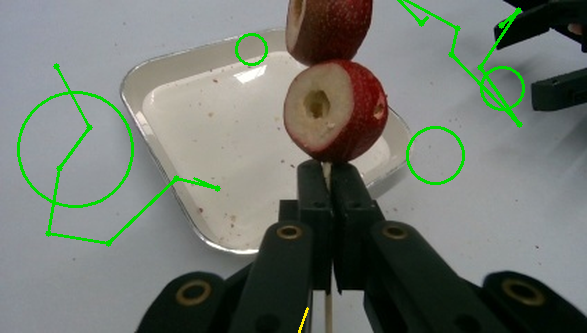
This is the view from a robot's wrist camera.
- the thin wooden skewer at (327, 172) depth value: 95mm
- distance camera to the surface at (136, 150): 180mm
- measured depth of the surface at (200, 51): 214mm
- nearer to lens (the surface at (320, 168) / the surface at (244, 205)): the surface at (320, 168)
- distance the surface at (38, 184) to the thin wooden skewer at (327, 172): 161mm
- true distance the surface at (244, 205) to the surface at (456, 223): 132mm
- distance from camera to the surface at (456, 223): 188mm
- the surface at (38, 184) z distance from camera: 159mm
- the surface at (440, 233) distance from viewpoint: 182mm
